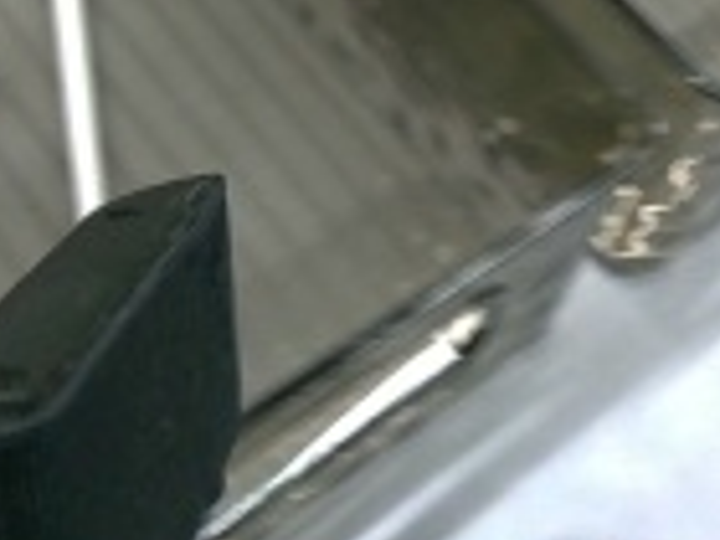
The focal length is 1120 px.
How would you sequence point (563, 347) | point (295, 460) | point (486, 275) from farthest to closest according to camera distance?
point (563, 347) > point (295, 460) > point (486, 275)

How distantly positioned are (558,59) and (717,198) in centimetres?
5.8

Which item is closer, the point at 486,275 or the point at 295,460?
the point at 486,275

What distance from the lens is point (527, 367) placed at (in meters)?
0.251

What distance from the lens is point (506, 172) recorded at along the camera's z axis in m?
0.270

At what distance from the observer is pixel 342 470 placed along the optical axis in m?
0.226

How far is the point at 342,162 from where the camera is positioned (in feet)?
0.885

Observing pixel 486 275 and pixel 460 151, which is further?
pixel 460 151

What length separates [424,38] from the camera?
10.41 inches

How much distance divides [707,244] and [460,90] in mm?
72

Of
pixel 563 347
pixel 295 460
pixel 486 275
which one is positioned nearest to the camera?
pixel 486 275

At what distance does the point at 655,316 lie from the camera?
0.845 feet

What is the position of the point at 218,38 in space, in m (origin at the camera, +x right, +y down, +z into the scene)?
(-0.034, -0.058, 0.283)

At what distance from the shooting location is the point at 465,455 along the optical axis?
241 mm

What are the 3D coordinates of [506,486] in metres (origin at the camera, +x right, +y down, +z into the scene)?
(0.032, 0.045, 0.239)

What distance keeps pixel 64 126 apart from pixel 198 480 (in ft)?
0.619

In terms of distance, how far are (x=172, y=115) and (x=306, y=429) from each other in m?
0.114

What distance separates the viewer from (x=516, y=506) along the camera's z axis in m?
0.237

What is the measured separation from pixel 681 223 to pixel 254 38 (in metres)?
0.116

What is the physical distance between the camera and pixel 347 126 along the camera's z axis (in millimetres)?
274

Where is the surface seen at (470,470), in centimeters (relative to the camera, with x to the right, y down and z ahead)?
(2.4, 4.2, 24.0)

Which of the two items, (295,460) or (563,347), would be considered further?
(563,347)

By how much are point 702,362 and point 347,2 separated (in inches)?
4.89
